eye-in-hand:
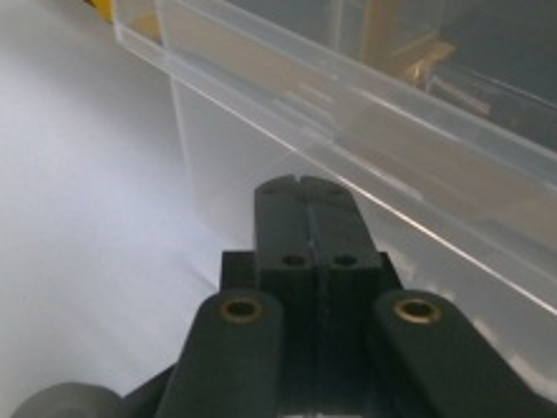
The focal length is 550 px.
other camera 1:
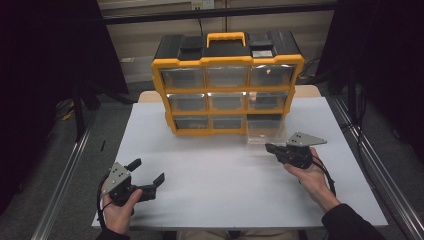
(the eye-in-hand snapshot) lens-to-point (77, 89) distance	27cm
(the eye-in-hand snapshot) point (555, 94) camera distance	17cm
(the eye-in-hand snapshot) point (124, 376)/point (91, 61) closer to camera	point (124, 376)
